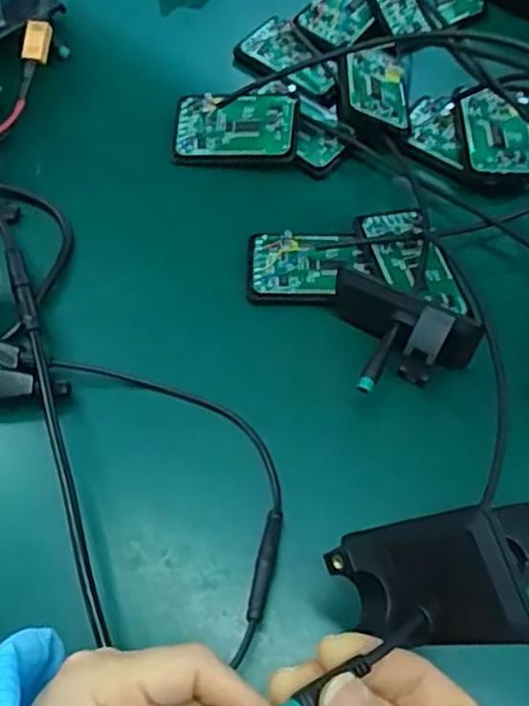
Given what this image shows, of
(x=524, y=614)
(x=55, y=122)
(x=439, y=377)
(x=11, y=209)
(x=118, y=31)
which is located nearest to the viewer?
(x=524, y=614)

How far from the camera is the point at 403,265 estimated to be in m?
0.415

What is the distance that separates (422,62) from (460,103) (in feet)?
0.257

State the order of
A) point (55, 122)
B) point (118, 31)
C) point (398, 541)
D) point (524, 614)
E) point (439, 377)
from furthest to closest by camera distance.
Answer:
point (118, 31)
point (55, 122)
point (439, 377)
point (398, 541)
point (524, 614)

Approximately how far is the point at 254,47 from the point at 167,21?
0.268 ft

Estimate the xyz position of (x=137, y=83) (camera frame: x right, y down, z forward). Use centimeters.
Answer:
(-9.1, -19.1, 52.4)

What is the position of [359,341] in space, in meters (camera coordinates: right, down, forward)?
(0.053, -0.006, 0.404)

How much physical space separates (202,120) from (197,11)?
0.134 m

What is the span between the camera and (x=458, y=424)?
1.264 feet

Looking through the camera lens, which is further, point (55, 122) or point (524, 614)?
point (55, 122)

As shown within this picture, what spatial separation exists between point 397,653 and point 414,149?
12.79 inches

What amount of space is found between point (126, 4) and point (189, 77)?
0.318 feet

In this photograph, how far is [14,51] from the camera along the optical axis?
0.501m

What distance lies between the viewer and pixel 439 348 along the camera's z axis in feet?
1.181

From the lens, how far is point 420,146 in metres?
0.473

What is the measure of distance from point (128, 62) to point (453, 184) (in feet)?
0.841

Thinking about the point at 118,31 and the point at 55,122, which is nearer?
the point at 55,122

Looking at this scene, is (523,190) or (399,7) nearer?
(523,190)

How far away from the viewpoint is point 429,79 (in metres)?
0.523

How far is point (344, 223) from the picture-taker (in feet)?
1.480

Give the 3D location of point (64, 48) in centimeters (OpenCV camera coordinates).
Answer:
(-14.3, -21.7, 52.7)

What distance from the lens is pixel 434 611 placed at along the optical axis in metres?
0.251

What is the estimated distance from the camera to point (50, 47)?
510mm
